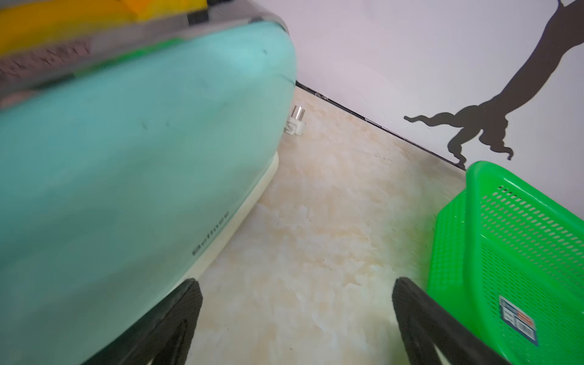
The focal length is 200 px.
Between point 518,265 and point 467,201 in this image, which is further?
point 518,265

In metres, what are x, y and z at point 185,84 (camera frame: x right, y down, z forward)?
(-0.048, -0.038, 0.092)

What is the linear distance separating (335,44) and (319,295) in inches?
15.31

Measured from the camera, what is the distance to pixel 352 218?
0.292m

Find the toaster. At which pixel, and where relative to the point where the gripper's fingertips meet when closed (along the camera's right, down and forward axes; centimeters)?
(126, 158), offset (-6.6, -5.7, -1.5)

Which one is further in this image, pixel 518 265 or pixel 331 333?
pixel 518 265

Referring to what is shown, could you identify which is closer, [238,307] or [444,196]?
[238,307]

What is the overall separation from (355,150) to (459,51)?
0.230 meters

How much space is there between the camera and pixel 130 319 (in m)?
0.122

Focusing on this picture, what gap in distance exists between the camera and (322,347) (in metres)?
0.203

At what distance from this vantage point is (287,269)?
23.1 centimetres

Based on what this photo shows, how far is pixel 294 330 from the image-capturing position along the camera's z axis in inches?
8.02

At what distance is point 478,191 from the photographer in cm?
24.7

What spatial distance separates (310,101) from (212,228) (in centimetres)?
31.3

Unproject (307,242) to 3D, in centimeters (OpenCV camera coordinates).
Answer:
(1.8, 7.7, 25.5)

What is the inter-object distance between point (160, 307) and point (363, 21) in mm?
434

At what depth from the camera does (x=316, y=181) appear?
306 mm

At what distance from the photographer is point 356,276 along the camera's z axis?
25.1cm
